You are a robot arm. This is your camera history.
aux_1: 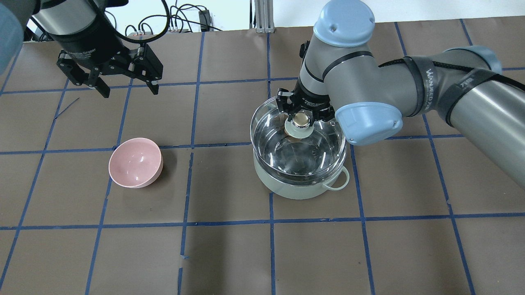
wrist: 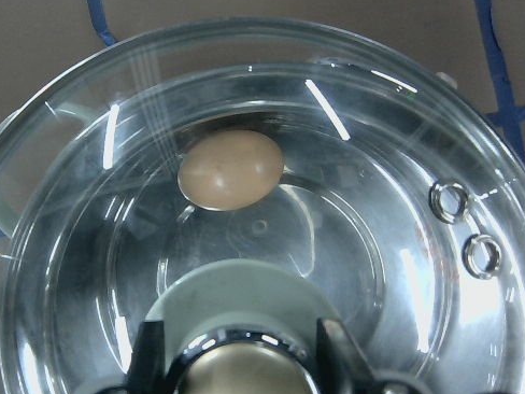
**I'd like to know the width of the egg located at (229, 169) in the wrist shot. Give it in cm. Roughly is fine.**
6

